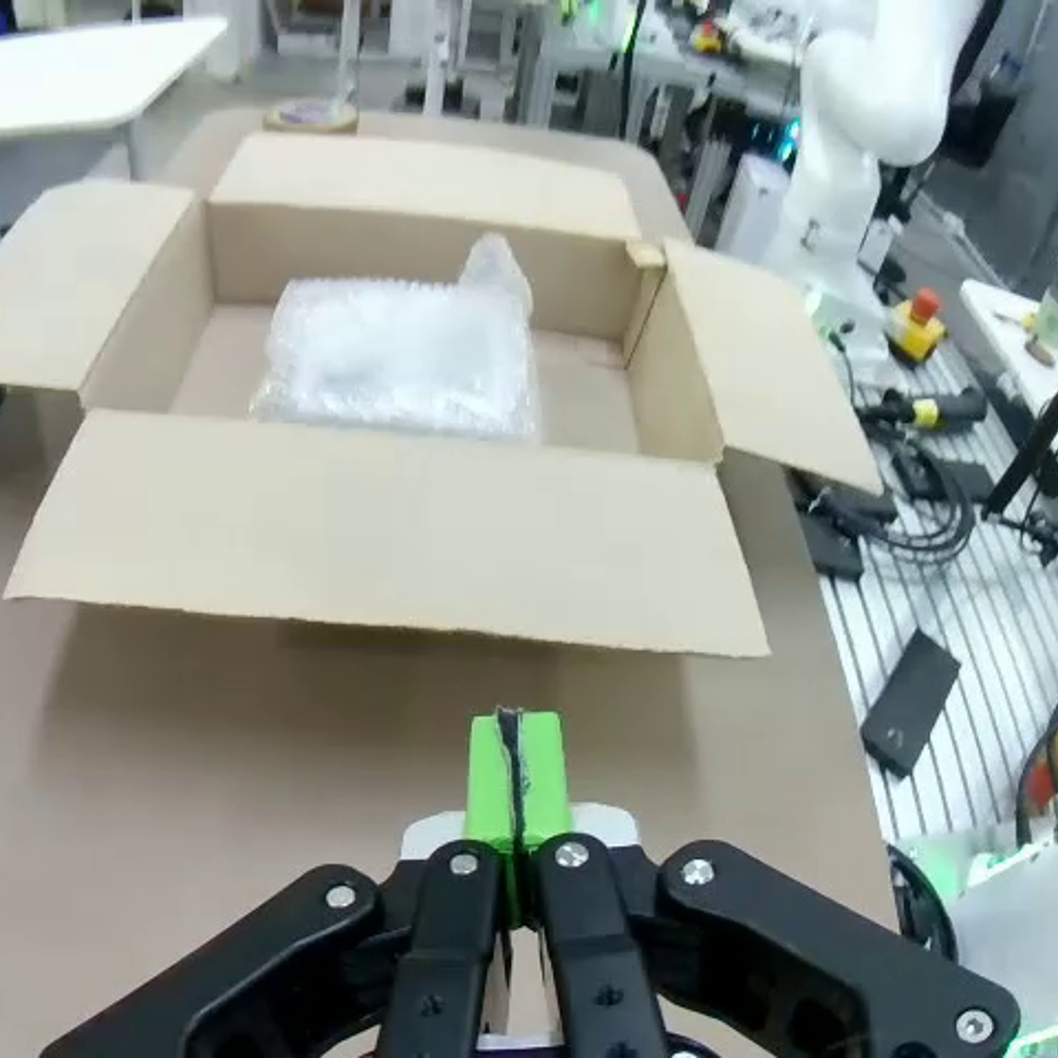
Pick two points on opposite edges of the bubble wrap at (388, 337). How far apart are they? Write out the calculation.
Actual size ≈ 17.1 cm
Opposite edges: (270, 337), (530, 337)
Size in pixels = 530 - 270 = 260 px
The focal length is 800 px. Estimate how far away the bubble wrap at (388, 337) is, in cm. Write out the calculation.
Distance = focal length * actual size / size in pixels = 800 * 17.1 / 260 = 52.6 cm
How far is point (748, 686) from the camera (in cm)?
45.4
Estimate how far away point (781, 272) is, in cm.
89.8
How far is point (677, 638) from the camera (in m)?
0.328
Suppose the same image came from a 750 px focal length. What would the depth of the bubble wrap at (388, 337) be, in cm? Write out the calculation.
Distance = focal length * actual size / size in pixels = 750 * 17.1 / 260 = 49.3 cm
